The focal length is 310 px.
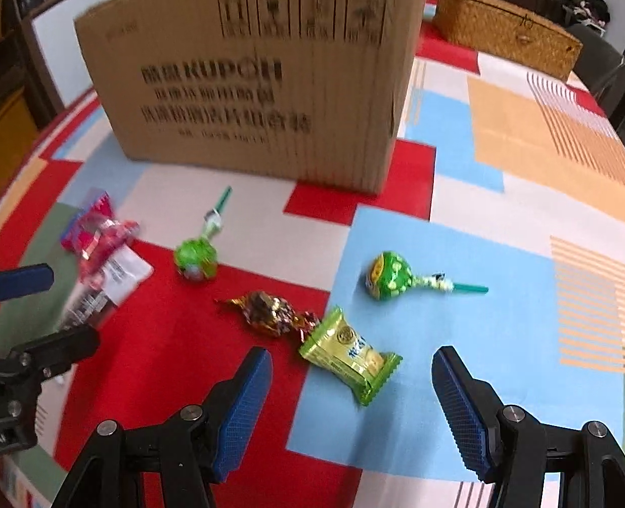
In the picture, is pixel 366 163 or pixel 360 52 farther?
pixel 366 163

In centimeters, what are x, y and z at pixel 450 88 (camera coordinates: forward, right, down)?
(29.6, 15.2, -19.3)

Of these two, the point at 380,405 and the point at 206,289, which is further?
the point at 206,289

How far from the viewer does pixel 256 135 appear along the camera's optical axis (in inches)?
7.34

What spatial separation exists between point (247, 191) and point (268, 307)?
100mm

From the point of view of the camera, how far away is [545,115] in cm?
27.7

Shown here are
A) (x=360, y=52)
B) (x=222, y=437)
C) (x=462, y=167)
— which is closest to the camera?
(x=222, y=437)

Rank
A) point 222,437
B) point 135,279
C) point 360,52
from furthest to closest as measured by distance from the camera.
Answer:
point 135,279, point 360,52, point 222,437

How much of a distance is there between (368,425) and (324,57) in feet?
0.588

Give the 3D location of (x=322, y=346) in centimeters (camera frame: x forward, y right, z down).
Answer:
(14.1, 0.4, 4.3)

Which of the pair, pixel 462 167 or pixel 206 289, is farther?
pixel 462 167

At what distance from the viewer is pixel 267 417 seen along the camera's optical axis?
5.50 inches

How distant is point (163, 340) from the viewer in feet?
0.536

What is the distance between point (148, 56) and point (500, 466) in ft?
0.813

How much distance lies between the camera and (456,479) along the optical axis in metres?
0.114

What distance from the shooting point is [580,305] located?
15.6 cm

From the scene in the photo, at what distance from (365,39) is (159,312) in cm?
18.3

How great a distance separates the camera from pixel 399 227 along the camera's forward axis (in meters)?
0.194

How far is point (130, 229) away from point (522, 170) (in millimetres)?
317

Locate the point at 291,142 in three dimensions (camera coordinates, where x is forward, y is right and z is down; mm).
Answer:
(184, -14, -69)

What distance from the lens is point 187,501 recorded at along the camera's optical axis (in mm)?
46

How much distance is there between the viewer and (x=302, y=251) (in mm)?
189

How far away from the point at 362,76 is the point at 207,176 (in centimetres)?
14.4
